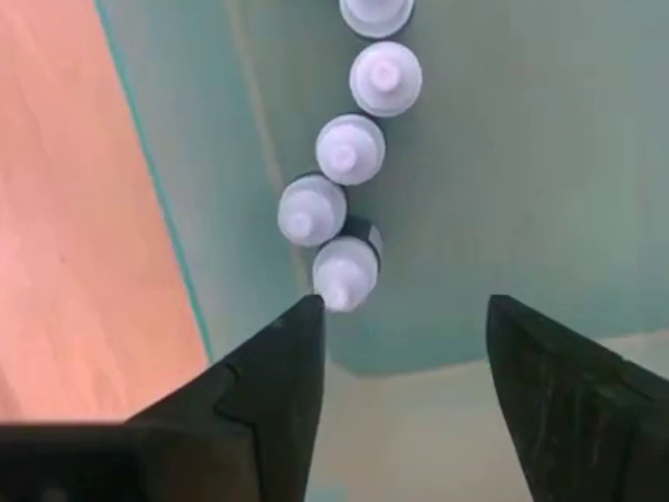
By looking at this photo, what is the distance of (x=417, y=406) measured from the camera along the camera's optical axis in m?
0.182

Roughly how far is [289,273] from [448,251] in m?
0.054

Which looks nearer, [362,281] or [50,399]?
[362,281]

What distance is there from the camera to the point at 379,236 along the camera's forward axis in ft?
0.544

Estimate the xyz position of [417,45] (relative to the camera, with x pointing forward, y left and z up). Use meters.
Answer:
(0.149, -0.025, 0.061)

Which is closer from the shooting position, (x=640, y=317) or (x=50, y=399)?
(x=640, y=317)

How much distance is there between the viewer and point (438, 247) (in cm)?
16.5

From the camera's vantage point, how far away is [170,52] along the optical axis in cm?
15.8

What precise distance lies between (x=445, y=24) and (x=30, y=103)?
0.134 meters

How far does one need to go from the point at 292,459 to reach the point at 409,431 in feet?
0.393

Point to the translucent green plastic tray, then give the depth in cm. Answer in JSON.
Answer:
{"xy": [610, 150], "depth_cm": 15.0}

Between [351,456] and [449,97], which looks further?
[351,456]

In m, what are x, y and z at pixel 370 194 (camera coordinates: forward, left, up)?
(0.163, -0.012, 0.018)

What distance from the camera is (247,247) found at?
173 millimetres

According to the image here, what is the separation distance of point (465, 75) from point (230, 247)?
93 mm

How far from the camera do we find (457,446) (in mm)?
185

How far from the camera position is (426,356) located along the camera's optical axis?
17.7 cm

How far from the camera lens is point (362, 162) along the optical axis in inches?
4.87
